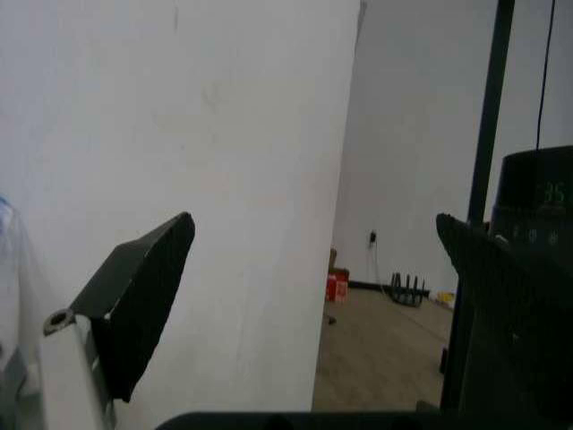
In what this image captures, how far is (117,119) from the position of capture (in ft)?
1.12

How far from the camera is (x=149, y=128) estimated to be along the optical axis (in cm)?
35.2

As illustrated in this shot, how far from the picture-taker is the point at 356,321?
1.86 metres

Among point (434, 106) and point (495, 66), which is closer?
point (495, 66)

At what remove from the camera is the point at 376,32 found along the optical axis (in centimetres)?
241.3

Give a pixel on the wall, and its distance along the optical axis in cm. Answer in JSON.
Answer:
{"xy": [225, 135], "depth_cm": 37.6}

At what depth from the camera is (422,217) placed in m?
2.55

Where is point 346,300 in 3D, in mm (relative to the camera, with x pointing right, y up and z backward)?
(502, -478, -2218)

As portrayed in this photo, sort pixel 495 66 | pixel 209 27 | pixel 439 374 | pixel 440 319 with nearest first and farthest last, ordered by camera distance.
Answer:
pixel 209 27
pixel 495 66
pixel 439 374
pixel 440 319

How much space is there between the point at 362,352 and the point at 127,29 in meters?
1.45

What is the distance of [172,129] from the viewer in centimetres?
35.8

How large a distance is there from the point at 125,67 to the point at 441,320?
2.40 metres

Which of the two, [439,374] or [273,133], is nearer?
[273,133]

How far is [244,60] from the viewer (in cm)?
37.6

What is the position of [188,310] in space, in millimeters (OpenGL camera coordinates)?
(-122, -91, -377)

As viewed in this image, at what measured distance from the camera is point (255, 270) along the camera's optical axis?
397mm

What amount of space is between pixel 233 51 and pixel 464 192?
2797mm

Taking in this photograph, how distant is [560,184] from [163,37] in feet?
1.46
